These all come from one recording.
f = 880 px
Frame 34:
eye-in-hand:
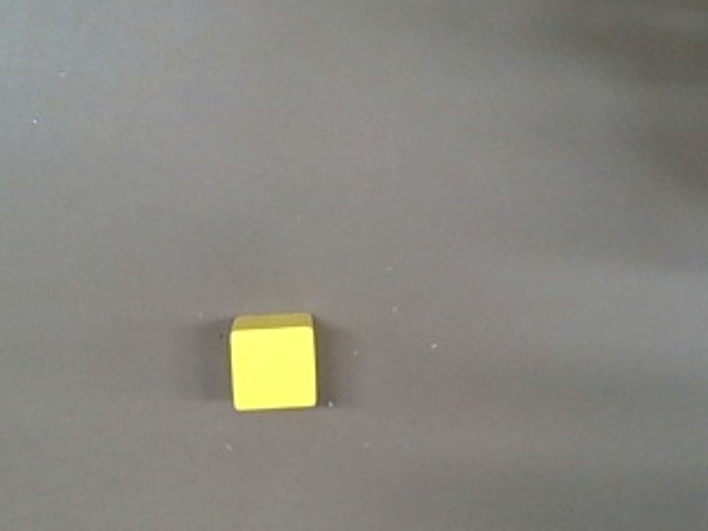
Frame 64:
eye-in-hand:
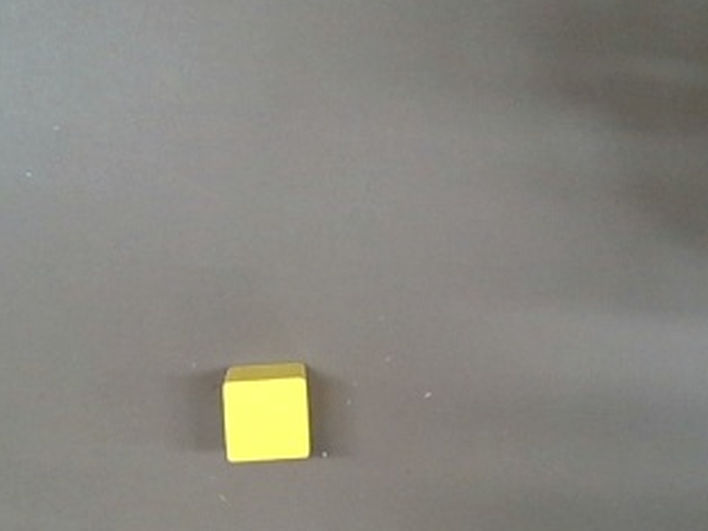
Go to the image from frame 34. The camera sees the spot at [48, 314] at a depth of 56.1 cm.
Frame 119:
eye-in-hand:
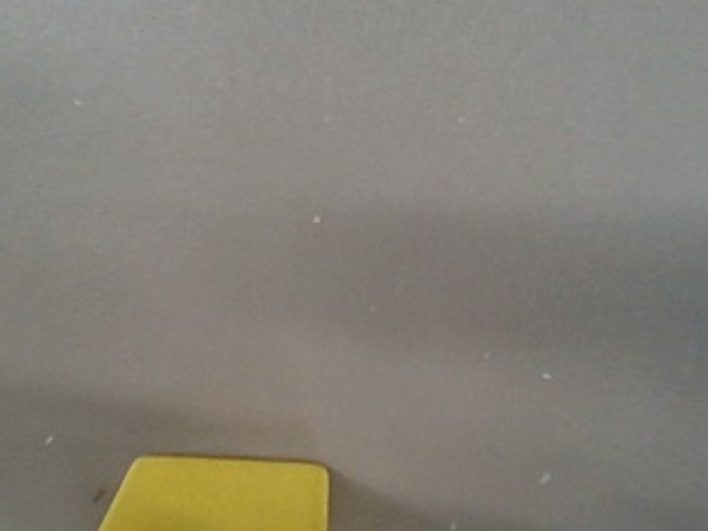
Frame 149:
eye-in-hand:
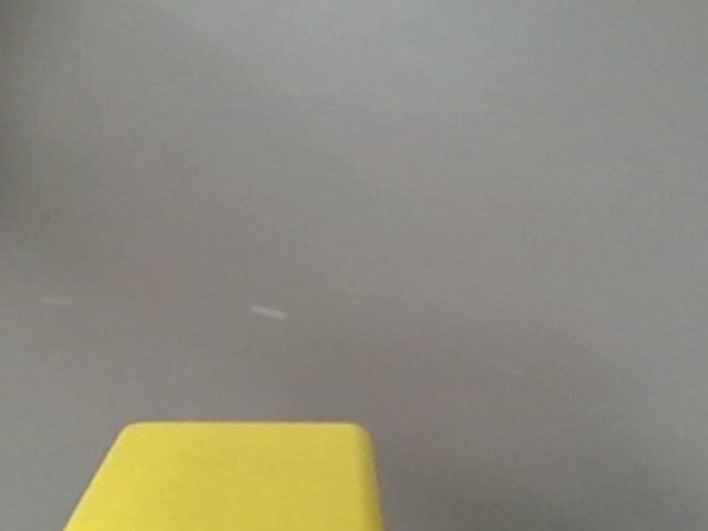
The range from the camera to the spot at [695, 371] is 37.2 cm.
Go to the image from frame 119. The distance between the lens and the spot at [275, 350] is 21.3 cm.
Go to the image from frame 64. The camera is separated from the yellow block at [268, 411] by 51.8 cm.
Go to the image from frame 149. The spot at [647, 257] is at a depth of 36.9 cm.
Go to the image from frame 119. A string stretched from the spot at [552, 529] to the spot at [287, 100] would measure 12.5 cm.
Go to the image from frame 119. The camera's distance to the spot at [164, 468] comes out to 21.3 cm.
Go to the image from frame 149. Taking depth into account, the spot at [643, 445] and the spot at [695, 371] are 3.8 cm apart.
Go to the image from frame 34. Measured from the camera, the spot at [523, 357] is 58.0 cm away.
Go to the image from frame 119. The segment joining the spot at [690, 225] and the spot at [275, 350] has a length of 10.1 cm.
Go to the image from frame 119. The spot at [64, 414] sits 21.8 cm from the camera.
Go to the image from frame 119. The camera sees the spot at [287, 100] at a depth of 20.0 cm.
